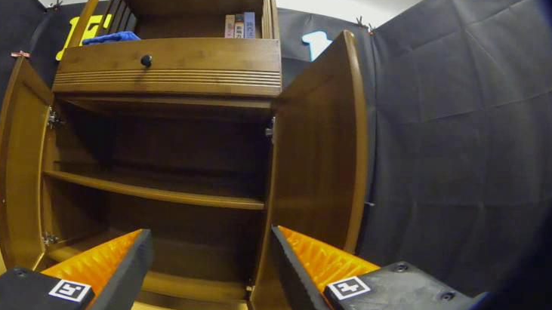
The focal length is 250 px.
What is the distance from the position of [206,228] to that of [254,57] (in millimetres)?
598

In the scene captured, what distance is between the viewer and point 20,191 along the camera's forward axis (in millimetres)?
287

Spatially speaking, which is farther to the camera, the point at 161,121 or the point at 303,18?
the point at 303,18

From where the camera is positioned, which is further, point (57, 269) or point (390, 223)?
point (390, 223)

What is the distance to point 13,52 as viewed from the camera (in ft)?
1.827

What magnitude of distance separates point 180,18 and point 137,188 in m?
0.861

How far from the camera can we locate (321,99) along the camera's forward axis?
26.2cm

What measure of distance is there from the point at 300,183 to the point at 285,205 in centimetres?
6.8

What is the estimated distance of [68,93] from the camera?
0.404 m

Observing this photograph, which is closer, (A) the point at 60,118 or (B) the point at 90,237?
(A) the point at 60,118

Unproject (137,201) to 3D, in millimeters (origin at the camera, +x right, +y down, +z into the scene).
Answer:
(-451, 196, 704)

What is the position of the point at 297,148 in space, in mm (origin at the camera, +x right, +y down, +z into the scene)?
(30, -10, 339)

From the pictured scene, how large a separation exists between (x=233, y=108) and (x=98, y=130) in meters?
0.501

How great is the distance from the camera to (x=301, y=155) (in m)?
0.323

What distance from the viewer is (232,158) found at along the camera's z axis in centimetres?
80.3

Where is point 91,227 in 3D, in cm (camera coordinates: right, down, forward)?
(-55.1, 29.2, 57.3)

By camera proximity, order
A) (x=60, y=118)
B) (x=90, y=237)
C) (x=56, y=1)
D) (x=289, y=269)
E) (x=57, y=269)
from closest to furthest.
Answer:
(x=57, y=269) → (x=289, y=269) → (x=60, y=118) → (x=90, y=237) → (x=56, y=1)

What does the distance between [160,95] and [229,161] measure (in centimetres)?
39.9

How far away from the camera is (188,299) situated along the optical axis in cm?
44.8

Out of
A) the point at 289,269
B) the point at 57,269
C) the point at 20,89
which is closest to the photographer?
the point at 57,269

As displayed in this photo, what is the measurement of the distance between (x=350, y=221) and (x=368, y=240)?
1045mm

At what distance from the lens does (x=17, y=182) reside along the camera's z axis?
0.280 meters

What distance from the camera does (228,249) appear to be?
0.741 m
